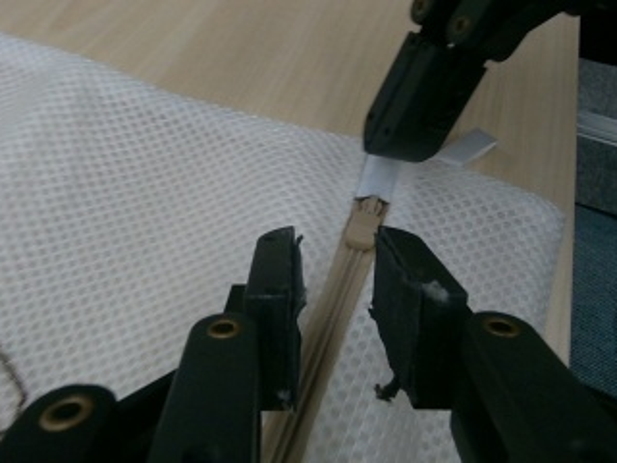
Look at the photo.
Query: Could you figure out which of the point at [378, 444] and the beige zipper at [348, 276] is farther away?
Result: the beige zipper at [348, 276]
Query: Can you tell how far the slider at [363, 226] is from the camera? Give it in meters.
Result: 0.155 m
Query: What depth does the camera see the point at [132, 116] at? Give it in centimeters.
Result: 17.7 cm
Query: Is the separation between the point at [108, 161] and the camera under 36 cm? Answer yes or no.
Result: yes
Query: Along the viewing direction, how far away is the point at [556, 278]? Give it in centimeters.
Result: 15.2 cm
